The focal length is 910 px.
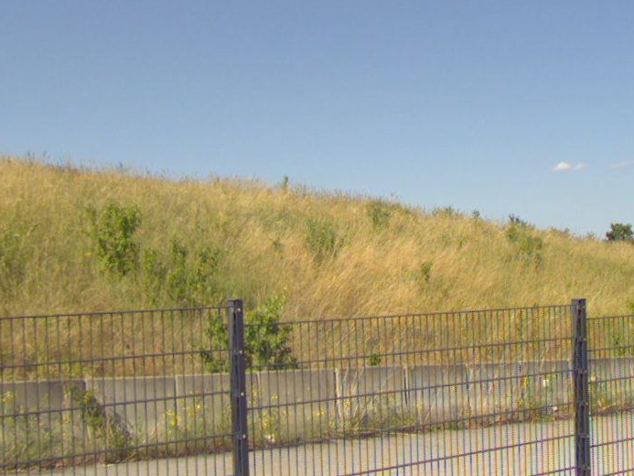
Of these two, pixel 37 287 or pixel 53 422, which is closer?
pixel 53 422

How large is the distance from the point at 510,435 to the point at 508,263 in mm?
15158

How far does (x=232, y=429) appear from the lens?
9.58 metres

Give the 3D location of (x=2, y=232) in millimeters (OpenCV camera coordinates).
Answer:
(-5667, -92, 16249)

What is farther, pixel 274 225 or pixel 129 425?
pixel 274 225

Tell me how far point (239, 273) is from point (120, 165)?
30.3 feet

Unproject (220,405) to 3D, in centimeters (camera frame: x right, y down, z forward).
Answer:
(-105, 175, 976)

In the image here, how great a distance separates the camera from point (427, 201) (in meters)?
35.6

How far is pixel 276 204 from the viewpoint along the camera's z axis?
26.0m

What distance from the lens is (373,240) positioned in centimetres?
2181

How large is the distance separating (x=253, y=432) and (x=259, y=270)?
9.08 meters

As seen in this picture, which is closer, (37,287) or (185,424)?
(185,424)

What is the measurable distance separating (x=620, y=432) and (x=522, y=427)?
1.13 metres

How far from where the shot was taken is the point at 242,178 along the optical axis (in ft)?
87.1

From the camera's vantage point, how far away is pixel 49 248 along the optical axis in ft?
54.9

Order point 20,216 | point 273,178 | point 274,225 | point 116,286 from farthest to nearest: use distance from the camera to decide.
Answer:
point 273,178
point 274,225
point 20,216
point 116,286

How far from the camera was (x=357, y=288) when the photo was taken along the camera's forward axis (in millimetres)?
18566

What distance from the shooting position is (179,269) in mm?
15566

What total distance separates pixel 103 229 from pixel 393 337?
5.59 m

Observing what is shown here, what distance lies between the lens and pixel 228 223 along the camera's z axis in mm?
21216

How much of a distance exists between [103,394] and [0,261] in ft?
22.0

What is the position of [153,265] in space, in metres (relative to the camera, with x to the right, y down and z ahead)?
(-2.75, 0.46, 15.15)

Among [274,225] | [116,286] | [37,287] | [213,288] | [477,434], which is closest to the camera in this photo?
[477,434]
